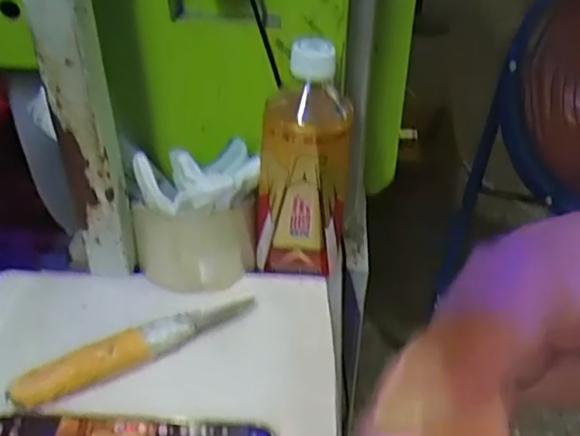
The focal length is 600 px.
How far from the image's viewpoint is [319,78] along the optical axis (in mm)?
415

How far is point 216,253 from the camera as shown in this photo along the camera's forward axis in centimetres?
47.5

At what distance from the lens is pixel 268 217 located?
0.465m

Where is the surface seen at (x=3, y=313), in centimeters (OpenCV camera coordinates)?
(-20.6, 6.9, 44.1)

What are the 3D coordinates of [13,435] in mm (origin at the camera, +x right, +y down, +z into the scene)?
(-156, 123, 343)

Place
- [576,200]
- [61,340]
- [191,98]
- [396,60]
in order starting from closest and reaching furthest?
[61,340] → [191,98] → [396,60] → [576,200]

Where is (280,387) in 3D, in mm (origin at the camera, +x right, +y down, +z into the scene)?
(-6, 112, 395)

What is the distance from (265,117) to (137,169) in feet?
0.323

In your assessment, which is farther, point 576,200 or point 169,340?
point 576,200

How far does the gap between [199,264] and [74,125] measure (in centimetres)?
14.1

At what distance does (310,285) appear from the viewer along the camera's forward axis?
0.474m

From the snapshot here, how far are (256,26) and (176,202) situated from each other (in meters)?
0.137

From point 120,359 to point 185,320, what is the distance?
51 millimetres

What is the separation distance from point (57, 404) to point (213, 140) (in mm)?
235

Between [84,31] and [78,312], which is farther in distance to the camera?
[78,312]

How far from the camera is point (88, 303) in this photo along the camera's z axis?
1.493 ft

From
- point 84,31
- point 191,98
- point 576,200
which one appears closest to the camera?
point 84,31

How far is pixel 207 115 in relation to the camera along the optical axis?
0.487m

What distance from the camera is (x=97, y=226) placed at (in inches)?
17.61

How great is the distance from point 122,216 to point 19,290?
9.7cm

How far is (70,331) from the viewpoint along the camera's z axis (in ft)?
1.442

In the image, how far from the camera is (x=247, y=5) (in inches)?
17.07
